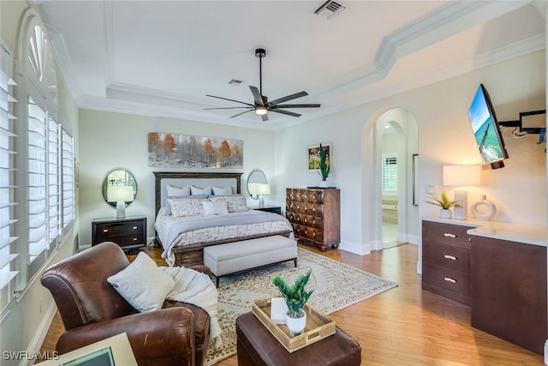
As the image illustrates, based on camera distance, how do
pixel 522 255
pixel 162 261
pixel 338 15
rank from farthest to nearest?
pixel 162 261
pixel 338 15
pixel 522 255

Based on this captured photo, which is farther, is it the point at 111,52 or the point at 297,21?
the point at 111,52

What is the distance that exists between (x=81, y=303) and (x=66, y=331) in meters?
0.16

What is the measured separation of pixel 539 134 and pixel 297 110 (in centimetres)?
393

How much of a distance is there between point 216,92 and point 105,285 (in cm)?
386

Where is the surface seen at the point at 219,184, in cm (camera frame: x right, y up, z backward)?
(-127, -4, -590)

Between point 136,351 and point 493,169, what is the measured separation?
3.72m

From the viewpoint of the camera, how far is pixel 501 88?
9.44 feet

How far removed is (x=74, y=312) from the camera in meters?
1.47

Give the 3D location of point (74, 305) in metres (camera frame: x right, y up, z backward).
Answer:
(-1.16, -0.71, -1.47)

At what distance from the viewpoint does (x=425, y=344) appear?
6.99 ft

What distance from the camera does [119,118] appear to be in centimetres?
496

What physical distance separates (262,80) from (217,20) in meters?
1.61

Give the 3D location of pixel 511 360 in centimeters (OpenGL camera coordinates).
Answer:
(183, -137, -195)

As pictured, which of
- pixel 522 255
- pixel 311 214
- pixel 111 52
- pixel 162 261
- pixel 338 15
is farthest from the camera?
pixel 311 214

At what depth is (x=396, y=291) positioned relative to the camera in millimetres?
3090

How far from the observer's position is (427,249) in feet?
10.3

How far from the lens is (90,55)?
2.93 m

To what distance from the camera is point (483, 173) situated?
305 centimetres

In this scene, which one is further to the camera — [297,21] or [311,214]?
[311,214]

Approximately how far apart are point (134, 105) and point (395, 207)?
7388 millimetres

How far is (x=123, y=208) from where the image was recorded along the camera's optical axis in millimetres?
4664

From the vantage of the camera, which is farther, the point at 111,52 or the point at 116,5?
the point at 111,52
